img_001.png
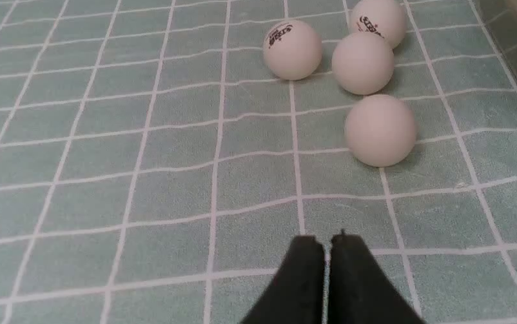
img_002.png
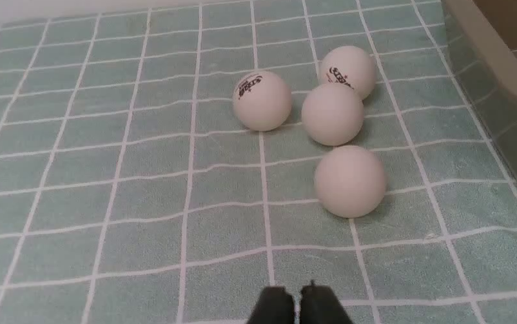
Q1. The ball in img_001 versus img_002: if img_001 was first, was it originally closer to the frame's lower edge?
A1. no

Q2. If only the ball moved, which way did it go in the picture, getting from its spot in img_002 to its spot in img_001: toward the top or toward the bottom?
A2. toward the top

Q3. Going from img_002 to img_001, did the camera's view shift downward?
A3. yes

